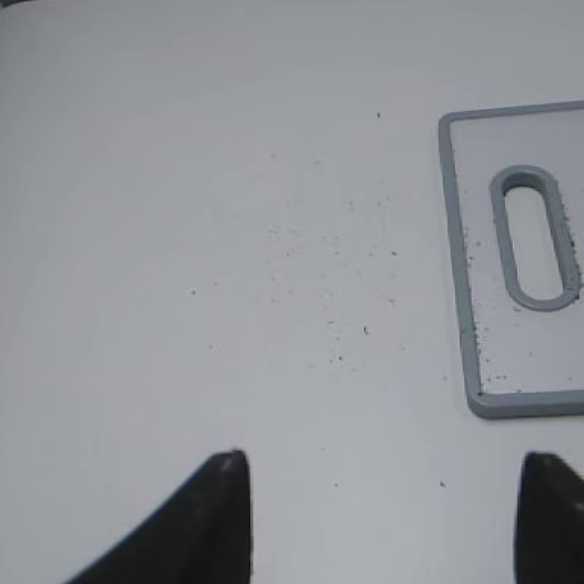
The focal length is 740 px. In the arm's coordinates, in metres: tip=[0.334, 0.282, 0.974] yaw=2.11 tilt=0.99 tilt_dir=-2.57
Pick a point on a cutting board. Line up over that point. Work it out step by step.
Cutting board: pixel (463, 273)
Spot straight below the gripper: below the image
Offset right in the image ~ 0.038 m
Offset up in the image ~ 0.220 m
Image right, in the arm's axes = (cos(yaw), sin(yaw)) = (cos(2.11), sin(2.11)) = (-0.513, 0.858)
Image up, in the arm's axes = (-sin(yaw), cos(yaw)) = (-0.858, -0.513)
Move = offset right * image right + offset up * image up = 0.038 * (-0.513, 0.858) + 0.220 * (-0.858, -0.513) = (-0.208, -0.080) m
Target = tip + move = (0.334, 0.282) + (-0.208, -0.080) = (0.126, 0.202) m
Distance to move = sqrt((-0.208)**2 + (-0.080)**2) = 0.223 m
Lined up before the move (within 0.02 m)? 0.223 >= 0.02, so no
